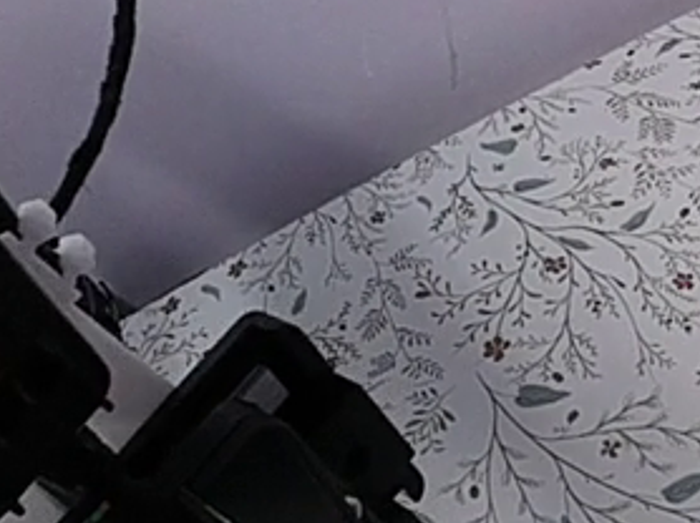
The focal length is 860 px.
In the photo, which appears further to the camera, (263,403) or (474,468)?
(474,468)

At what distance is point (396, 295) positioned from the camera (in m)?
0.604

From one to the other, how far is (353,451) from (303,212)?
0.616m

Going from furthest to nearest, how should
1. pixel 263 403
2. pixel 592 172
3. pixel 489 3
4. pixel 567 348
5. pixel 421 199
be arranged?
pixel 489 3 > pixel 421 199 > pixel 592 172 > pixel 567 348 > pixel 263 403

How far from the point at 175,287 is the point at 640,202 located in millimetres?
426

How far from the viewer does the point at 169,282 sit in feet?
2.567

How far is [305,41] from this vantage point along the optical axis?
2.297 feet

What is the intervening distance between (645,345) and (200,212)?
418 mm

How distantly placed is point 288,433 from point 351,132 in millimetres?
631

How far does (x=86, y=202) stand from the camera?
71.6cm

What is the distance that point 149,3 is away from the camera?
2.106 feet

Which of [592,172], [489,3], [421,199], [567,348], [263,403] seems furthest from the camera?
[489,3]

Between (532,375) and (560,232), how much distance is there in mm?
123

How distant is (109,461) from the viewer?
160 millimetres

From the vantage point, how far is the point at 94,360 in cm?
12.4

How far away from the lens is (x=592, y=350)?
0.502 m

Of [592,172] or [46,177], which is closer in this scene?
[592,172]

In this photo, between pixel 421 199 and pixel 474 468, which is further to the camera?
pixel 421 199

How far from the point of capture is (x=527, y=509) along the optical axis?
1.455 feet

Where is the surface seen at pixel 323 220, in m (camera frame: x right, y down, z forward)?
(-0.022, -0.034, 0.701)

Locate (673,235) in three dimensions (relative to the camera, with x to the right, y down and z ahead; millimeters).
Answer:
(214, -18, 541)

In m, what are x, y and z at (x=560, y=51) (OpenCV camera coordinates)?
(0.197, -0.200, 0.779)

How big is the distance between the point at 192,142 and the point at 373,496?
1.881ft
